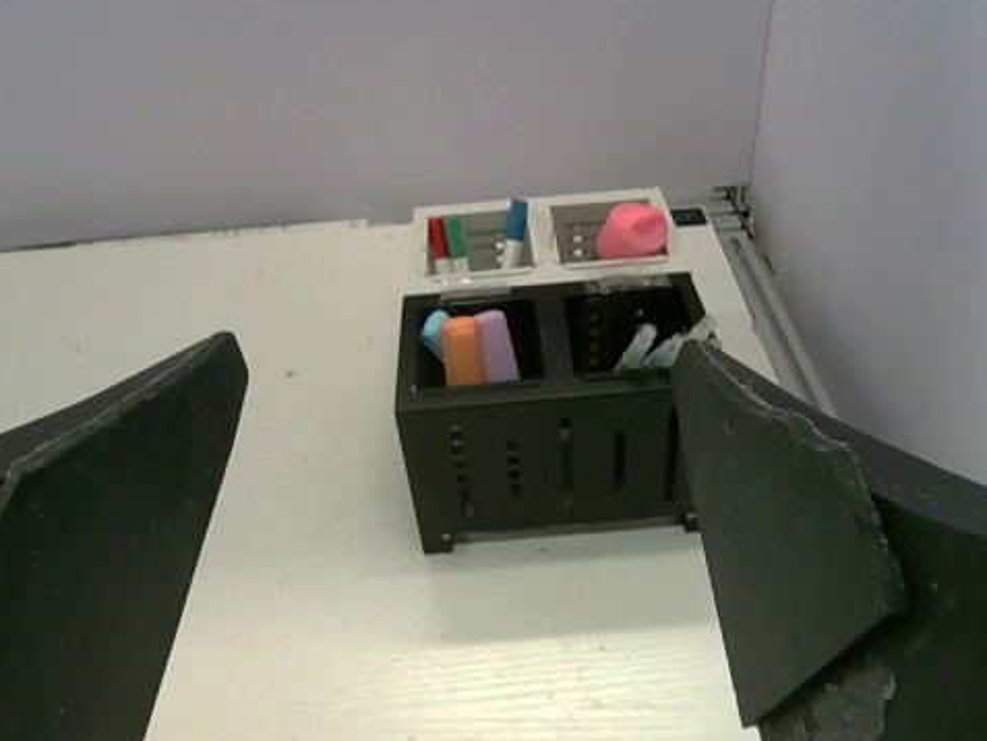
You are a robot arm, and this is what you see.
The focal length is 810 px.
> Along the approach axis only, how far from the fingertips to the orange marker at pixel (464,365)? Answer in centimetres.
18.1
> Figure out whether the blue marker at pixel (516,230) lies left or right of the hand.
right
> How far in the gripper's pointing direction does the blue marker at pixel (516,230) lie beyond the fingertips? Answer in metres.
0.313
